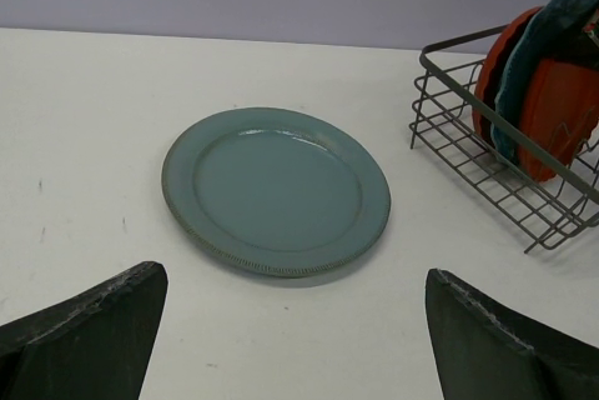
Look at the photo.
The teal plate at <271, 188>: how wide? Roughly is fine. about 0.22 m
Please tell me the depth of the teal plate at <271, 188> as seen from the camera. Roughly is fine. about 0.48 m
